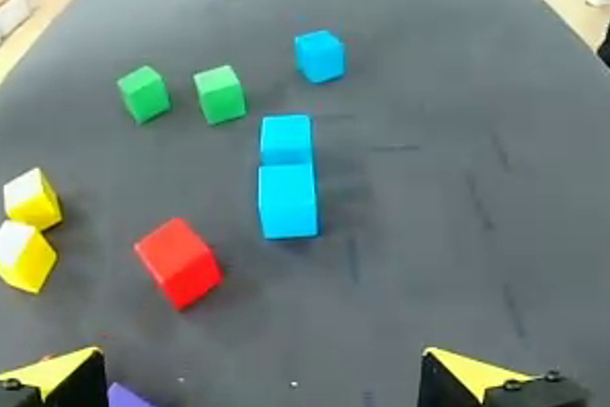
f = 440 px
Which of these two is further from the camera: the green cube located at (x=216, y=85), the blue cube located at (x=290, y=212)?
The green cube
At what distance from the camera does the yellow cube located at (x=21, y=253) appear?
9 inches
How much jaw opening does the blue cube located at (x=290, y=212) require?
1 inch
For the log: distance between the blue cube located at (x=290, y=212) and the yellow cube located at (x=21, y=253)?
6 inches
